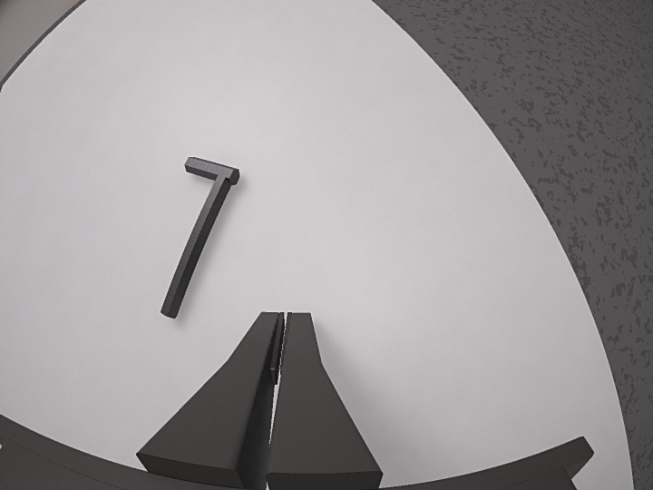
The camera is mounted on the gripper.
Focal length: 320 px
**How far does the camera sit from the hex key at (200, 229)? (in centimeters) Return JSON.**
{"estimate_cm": 11.9}

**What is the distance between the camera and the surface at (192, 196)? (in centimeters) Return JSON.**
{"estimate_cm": 13.2}

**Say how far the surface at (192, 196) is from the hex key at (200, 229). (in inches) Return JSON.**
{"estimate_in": 0.9}

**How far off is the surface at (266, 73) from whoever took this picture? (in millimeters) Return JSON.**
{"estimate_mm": 142}

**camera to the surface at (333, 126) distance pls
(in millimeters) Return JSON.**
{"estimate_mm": 127}

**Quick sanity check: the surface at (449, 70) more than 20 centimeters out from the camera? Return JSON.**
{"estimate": false}

